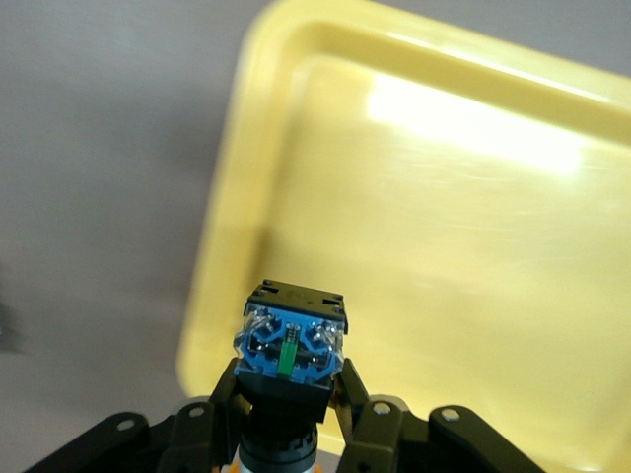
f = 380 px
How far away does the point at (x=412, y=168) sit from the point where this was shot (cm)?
about 22.7 cm
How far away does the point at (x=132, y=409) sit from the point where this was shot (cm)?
about 30.1 cm
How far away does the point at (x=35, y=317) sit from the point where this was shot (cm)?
about 28.4 cm
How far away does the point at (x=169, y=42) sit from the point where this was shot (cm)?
about 21.9 cm
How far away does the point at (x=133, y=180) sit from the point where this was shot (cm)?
about 24.5 cm
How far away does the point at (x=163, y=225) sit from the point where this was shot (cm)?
about 25.2 cm
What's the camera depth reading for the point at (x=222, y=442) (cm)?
about 12.0 cm
